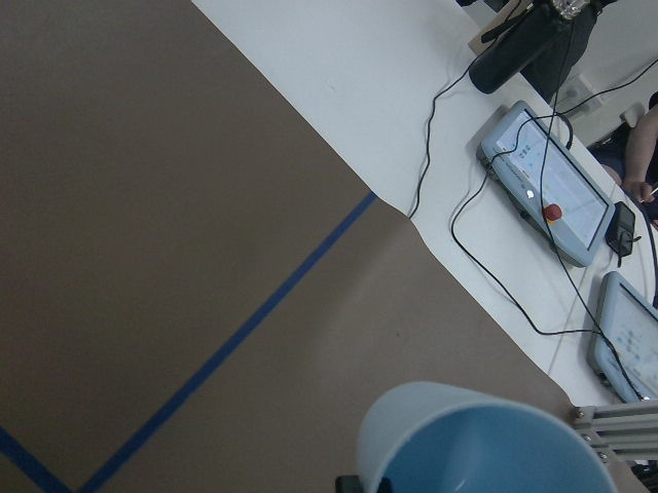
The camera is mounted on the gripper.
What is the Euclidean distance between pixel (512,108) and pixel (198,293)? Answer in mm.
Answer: 758 mm.
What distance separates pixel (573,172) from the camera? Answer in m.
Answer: 0.939 m.
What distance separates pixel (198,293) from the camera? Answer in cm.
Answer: 40.3 cm.
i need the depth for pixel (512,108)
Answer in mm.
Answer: 919 mm.
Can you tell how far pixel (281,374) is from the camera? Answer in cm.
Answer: 41.3 cm.
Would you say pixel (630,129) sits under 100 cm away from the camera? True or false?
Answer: False.
